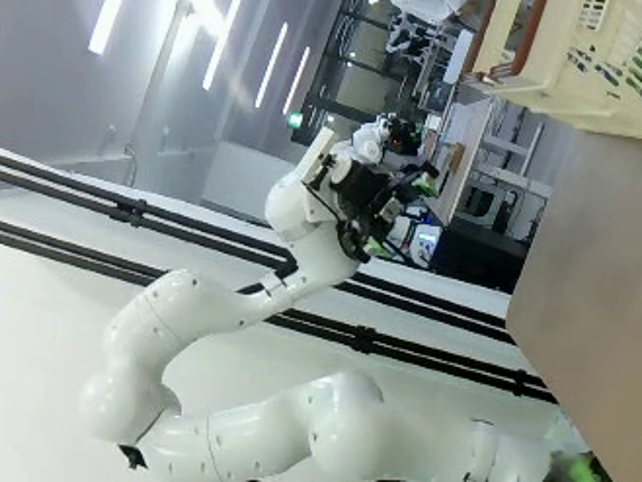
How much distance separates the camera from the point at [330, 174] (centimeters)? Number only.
94.0
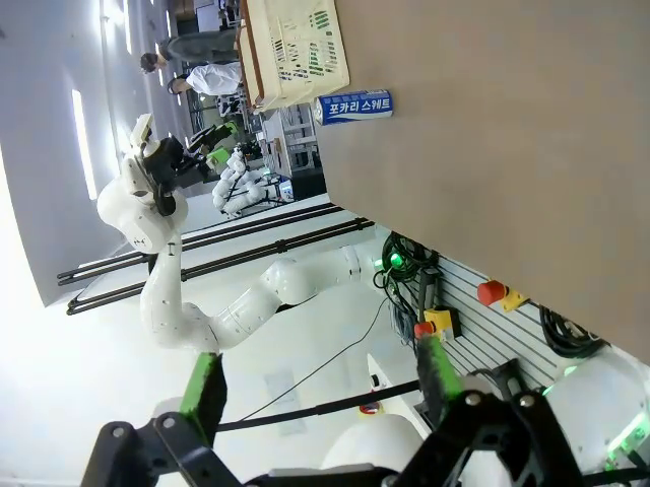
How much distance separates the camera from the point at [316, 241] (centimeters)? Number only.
181.7
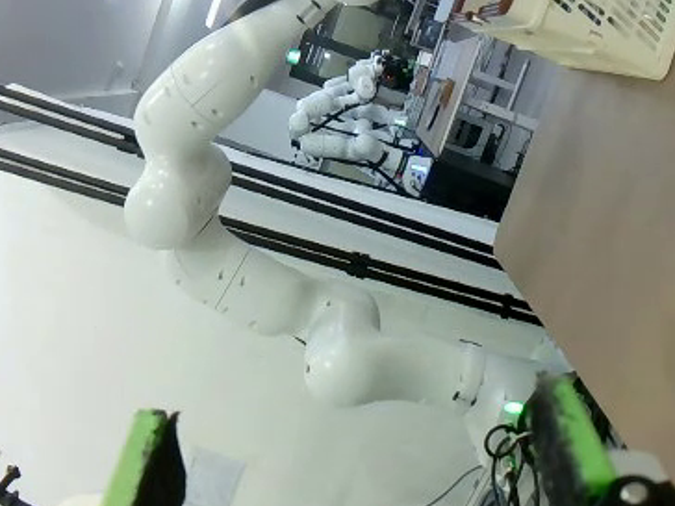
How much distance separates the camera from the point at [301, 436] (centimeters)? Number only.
210.3
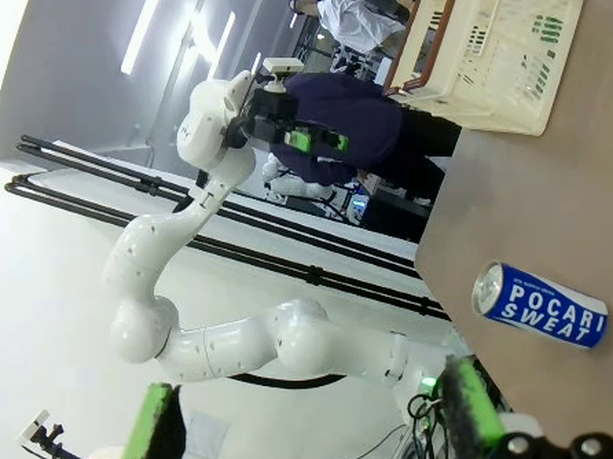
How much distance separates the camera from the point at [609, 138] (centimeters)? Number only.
49.4
